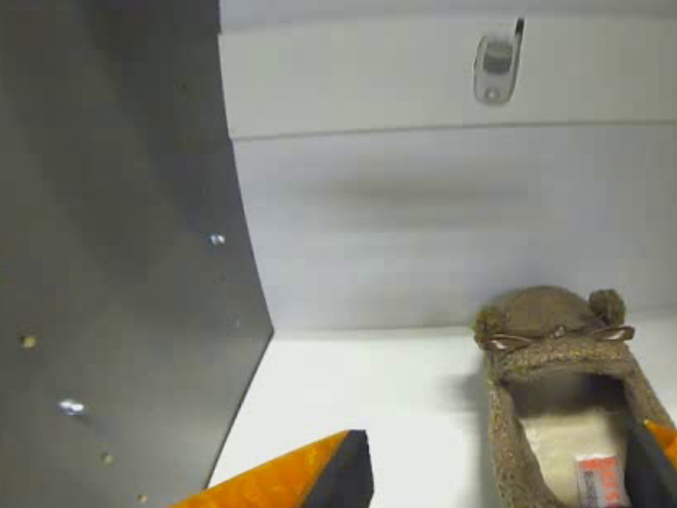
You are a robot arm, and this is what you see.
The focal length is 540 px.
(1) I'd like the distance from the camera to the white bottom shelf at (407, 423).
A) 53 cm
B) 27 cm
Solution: B
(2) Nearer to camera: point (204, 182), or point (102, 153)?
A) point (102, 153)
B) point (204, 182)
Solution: A
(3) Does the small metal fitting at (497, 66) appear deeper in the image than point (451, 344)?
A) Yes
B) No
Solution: B
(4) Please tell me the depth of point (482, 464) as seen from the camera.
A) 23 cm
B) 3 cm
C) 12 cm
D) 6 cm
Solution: A
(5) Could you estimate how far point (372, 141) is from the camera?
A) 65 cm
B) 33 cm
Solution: B
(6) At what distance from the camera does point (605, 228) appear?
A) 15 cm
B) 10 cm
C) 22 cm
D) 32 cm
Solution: D
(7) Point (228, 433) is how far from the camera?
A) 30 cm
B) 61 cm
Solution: A
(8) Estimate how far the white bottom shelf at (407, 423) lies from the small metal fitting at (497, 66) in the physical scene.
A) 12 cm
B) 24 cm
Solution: B
